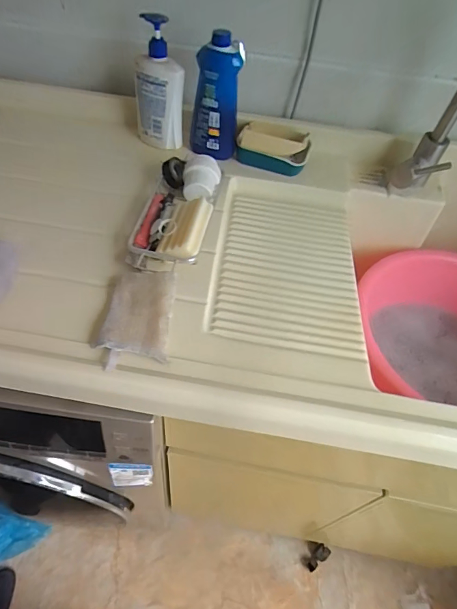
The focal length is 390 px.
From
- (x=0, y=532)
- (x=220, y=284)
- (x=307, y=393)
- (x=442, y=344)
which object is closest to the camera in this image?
(x=307, y=393)

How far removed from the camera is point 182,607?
0.985 m

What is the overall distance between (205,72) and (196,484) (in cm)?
102.1

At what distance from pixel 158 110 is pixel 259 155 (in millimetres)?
190

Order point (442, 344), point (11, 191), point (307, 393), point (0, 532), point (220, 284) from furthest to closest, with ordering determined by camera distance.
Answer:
point (0, 532) → point (442, 344) → point (11, 191) → point (220, 284) → point (307, 393)

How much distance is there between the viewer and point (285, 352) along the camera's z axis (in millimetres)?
495

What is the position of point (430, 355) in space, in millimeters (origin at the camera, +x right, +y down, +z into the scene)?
(377, 96, 763)

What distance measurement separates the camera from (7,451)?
55.2cm

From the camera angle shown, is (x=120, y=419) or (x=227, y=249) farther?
(x=227, y=249)

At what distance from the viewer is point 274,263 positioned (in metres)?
0.608

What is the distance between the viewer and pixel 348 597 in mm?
1055

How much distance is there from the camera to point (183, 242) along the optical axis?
20.32 inches

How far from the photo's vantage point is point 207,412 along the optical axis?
43.1 cm

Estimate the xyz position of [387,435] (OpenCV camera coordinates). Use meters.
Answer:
(0.170, 0.141, 0.433)

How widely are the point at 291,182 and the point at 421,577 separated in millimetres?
1098

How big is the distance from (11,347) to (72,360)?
0.076 metres

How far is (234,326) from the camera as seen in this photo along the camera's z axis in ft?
1.686

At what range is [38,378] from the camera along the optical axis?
427 mm

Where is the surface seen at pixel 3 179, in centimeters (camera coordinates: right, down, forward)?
(-37.9, -21.0, 64.1)

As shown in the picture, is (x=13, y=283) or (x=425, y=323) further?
(x=425, y=323)

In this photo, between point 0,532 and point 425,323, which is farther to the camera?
point 0,532

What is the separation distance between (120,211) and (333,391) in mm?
399

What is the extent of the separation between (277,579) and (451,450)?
0.852m
